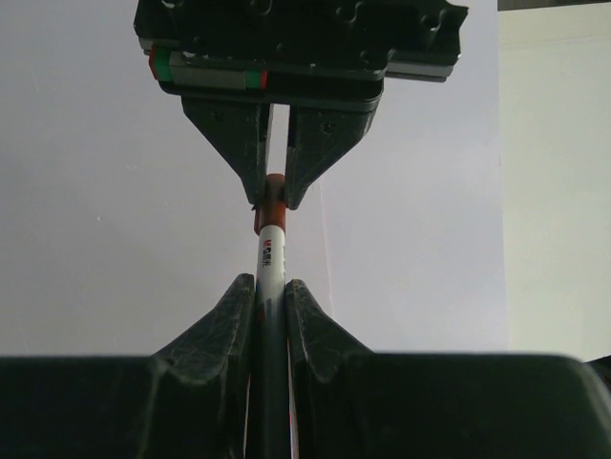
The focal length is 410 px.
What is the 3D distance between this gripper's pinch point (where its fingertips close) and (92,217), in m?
0.560

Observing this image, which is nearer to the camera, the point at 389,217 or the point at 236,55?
the point at 236,55

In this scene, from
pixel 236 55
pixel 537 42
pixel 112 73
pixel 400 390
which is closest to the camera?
pixel 400 390

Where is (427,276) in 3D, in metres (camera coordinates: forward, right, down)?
(0.781, 0.225, 0.088)

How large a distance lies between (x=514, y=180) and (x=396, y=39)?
32.72 inches

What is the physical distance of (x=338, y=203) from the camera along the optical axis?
71.4 cm

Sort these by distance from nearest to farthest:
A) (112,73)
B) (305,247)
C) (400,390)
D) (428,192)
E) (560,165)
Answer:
(400,390) → (112,73) → (305,247) → (428,192) → (560,165)

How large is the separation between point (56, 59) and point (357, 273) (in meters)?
0.578

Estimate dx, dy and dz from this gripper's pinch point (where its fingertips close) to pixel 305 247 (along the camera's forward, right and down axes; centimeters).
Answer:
(56.0, 1.1, 1.0)

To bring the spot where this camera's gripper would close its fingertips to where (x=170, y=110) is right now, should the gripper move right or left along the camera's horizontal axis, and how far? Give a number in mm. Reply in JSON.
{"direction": "left", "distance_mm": 194}

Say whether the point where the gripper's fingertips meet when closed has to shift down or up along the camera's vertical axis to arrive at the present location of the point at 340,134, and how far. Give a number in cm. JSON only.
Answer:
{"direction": "up", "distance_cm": 4.9}

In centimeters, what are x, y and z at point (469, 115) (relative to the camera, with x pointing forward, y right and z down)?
(75.6, 29.1, -20.4)

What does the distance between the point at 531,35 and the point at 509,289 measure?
495 mm

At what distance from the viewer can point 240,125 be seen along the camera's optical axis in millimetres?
126

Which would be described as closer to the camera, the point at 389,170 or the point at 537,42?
the point at 389,170

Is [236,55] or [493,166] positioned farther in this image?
[493,166]

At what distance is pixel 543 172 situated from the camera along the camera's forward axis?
859 mm

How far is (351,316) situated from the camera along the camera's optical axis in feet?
2.463

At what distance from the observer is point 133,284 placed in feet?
2.103

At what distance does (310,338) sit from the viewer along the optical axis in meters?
0.088

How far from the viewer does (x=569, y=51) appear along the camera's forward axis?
2.737ft

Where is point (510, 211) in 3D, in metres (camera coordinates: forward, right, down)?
(0.850, 0.408, -0.035)

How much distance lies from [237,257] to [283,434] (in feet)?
1.964

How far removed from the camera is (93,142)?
1.959 feet

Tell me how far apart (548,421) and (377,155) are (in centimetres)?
71.1

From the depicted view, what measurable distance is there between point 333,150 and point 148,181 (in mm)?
554

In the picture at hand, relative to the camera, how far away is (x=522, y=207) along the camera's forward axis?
0.857 metres
